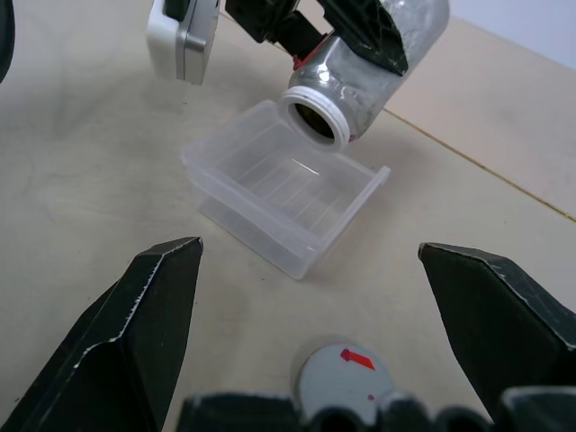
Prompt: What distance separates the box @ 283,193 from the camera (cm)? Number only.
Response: 24.4

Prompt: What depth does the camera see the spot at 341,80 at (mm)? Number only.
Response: 185

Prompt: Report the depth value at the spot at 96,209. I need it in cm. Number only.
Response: 20.8

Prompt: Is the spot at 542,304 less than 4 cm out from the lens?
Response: No.

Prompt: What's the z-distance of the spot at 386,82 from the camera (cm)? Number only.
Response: 19.2

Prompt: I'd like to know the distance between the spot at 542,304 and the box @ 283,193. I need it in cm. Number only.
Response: 18.9

